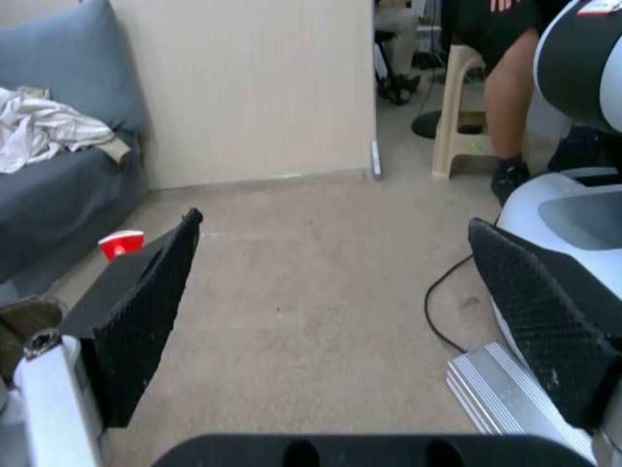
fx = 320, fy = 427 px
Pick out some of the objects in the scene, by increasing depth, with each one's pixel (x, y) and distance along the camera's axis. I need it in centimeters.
- dark gray sofa: [54, 211]; 108.9 cm
- red paper cup: [118, 243]; 110.6 cm
- black shoe: [504, 182]; 114.6 cm
- white crumpled cloth: [34, 127]; 122.4 cm
- blue-gray cushion: [80, 54]; 131.2 cm
- beige plastic stool: [449, 143]; 135.0 cm
- black shoe: [411, 85]; 258.4 cm

